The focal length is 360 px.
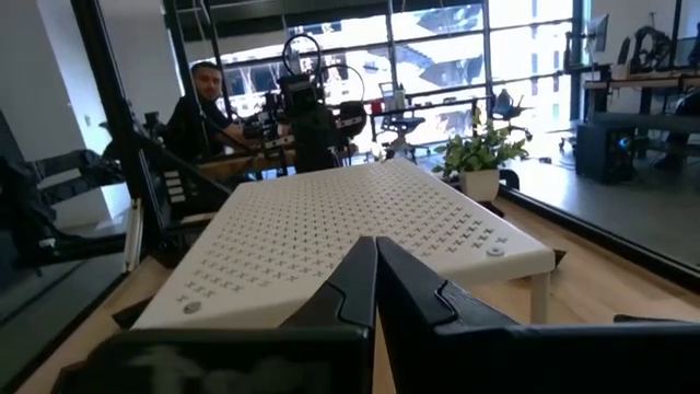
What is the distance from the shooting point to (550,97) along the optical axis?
14.924 feet

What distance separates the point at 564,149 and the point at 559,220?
4.221 metres

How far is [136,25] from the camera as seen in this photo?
3.801 metres

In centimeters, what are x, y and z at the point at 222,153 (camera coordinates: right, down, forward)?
(-65.7, -21.3, 185.4)

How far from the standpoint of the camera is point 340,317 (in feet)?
0.198

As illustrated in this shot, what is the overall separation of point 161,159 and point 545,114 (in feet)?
16.444

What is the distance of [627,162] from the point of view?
3.157m

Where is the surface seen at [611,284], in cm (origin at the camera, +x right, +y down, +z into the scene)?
(30.3, 10.3, 40.5)

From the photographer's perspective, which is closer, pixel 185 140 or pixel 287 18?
pixel 185 140

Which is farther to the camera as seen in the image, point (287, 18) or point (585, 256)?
point (287, 18)

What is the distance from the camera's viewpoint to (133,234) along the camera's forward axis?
0.679m

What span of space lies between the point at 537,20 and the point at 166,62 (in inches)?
176.41

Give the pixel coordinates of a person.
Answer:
(202, 104)

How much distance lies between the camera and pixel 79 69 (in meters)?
3.687

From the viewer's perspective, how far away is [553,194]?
3181 millimetres

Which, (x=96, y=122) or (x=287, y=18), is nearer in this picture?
(x=96, y=122)

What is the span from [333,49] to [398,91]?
98.5cm

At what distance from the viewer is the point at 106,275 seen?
0.643m
